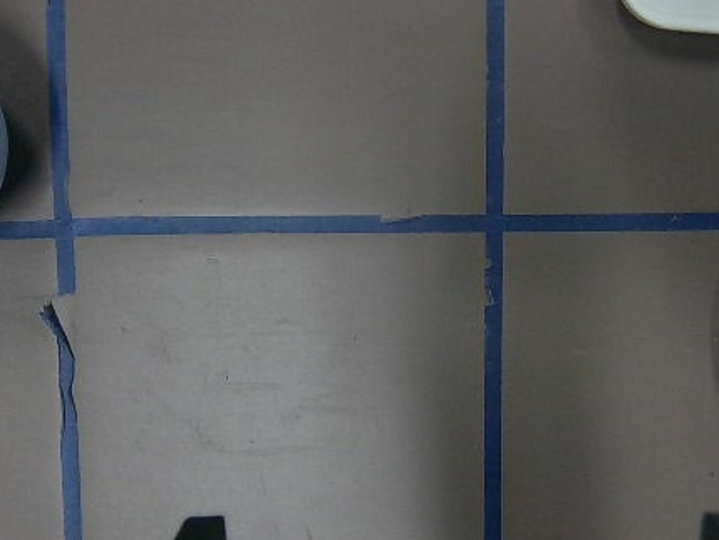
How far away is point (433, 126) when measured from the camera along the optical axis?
0.428 meters

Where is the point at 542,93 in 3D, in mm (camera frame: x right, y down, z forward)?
(101, -98, 425)

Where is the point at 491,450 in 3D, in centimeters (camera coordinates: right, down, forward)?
(7.6, 10.3, 44.4)

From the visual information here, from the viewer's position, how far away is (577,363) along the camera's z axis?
0.438 meters

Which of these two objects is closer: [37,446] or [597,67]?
[597,67]

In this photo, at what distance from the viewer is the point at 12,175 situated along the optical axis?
1.438ft

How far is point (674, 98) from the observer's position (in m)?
0.422

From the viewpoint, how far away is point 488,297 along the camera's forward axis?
43.6 cm

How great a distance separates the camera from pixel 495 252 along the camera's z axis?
1.422ft

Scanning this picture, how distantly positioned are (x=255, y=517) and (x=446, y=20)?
0.300 metres

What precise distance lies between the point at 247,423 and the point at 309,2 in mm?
237

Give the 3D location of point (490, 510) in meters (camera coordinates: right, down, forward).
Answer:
(0.075, 0.138, 0.447)

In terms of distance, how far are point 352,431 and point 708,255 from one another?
224 millimetres

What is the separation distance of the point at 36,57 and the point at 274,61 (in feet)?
0.426

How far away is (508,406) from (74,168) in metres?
0.277

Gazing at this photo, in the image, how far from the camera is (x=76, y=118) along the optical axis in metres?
0.435

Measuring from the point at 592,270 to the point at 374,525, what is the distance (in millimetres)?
192

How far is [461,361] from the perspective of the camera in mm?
440

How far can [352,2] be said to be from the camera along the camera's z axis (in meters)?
0.424
